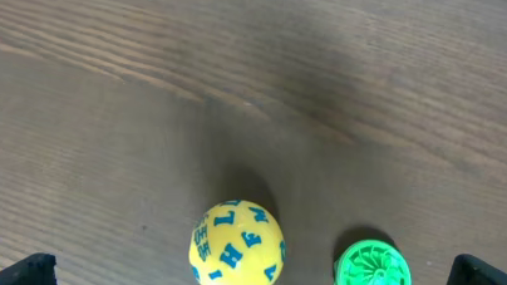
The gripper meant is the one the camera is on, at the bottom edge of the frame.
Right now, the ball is 16.1 centimetres from the gripper tips.
